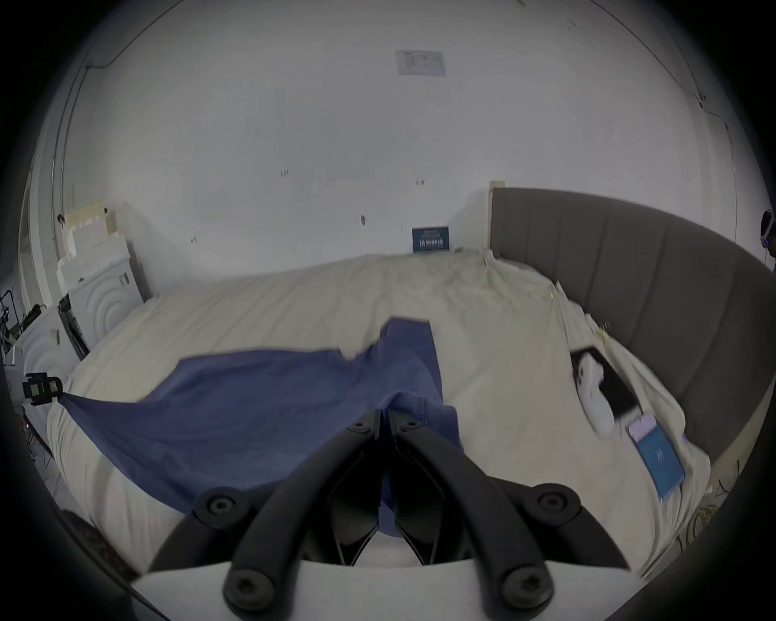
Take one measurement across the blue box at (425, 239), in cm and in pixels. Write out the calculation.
Physical size: about 18.1 cm
Edge pixels: (412, 240), (449, 238)
Size in the image = sqrt((449 - 412)^2 + (240 - 238)^2) = 37 px
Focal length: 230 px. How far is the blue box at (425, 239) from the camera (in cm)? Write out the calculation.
Depth = focal length * physical size / size in the image = 230 * 18.1 / 37 = 112.5 cm
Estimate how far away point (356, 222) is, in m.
1.007
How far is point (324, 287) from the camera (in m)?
0.750
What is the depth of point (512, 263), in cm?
71.7
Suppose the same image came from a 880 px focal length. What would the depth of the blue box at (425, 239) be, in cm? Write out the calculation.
Depth = focal length * physical size / size in the image = 880 * 18.1 / 37 = 430.5 cm
